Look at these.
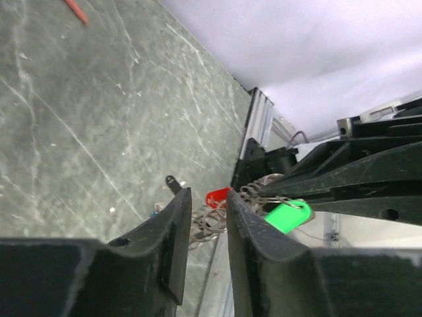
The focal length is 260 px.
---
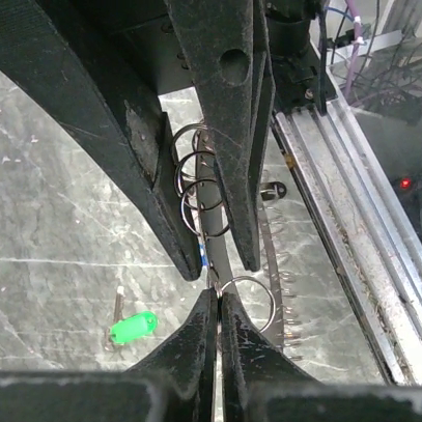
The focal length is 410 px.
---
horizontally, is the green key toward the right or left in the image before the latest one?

Right.

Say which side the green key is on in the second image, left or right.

Left.

